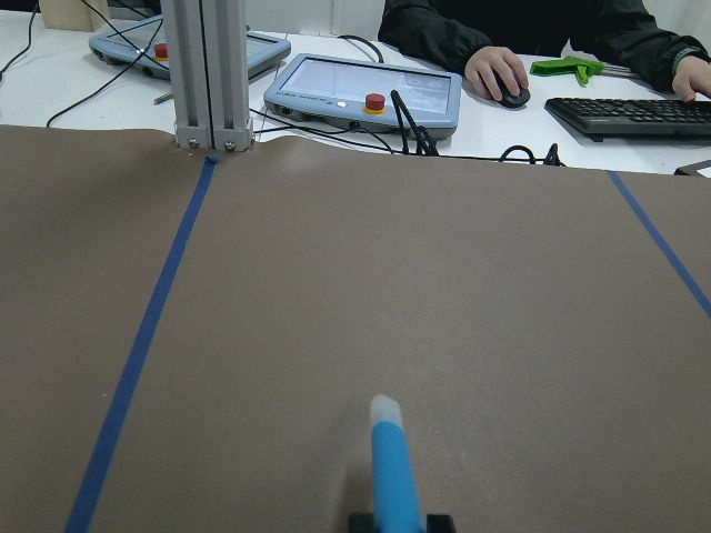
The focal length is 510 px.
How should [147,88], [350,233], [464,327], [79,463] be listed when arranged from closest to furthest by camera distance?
[79,463] → [464,327] → [350,233] → [147,88]

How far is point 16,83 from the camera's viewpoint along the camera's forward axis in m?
0.805

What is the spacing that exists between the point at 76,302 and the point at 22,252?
0.071 m

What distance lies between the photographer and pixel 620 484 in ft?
0.889

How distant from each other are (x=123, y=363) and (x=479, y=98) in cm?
80.2

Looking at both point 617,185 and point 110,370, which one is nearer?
point 110,370

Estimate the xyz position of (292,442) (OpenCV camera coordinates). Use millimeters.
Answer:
(-33, 94, 272)

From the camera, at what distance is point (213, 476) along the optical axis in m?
0.253

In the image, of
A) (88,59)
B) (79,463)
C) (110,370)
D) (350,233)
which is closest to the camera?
(79,463)

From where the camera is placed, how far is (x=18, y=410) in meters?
0.270

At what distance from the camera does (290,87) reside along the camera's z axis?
0.814 m

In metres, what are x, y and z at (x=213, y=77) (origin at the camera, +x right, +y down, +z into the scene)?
(-0.122, -0.161, 0.439)

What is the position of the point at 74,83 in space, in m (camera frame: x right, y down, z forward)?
(-0.452, -0.291, 0.823)

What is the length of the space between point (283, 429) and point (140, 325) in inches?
4.63

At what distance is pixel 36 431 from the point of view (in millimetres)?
263

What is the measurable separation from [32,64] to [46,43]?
0.105 metres

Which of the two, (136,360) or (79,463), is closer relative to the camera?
(79,463)

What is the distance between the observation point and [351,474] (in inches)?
10.28

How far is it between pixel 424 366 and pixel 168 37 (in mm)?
332

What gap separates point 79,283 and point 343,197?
21.9 centimetres

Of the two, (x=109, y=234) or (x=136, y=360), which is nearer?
(x=136, y=360)

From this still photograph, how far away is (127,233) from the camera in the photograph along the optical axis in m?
0.388

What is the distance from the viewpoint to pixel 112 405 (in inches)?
10.93
